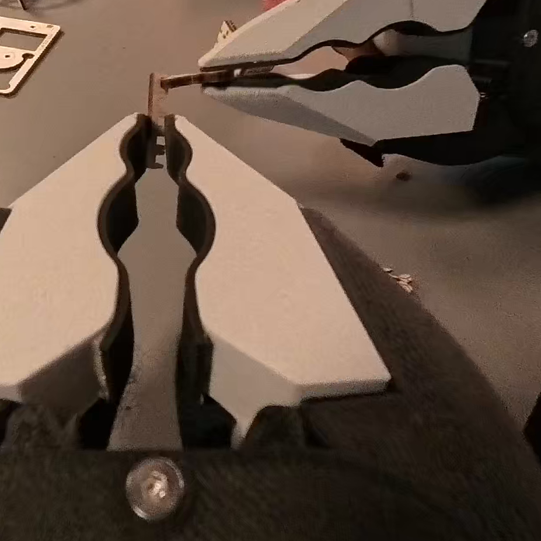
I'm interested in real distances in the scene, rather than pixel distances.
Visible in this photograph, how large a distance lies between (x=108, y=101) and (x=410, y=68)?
0.17 metres

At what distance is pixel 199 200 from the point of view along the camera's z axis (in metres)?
0.10

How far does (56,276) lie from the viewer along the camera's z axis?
76 millimetres

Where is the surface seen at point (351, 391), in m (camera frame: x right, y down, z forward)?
(0.010, 0.015, 0.073)

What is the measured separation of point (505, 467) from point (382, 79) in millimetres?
132

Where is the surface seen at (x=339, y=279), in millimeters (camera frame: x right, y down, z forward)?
(11, 0, 87)

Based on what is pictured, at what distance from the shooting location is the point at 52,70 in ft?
0.87

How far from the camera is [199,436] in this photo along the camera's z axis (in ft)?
0.56

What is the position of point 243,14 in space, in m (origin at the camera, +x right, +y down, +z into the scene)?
(-0.021, -0.214, 0.362)

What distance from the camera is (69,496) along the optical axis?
52 millimetres

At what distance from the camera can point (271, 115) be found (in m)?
0.15

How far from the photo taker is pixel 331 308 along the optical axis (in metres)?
0.08

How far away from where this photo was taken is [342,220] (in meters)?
0.25

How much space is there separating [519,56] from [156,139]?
0.430 ft

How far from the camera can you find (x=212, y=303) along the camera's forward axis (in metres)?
0.08
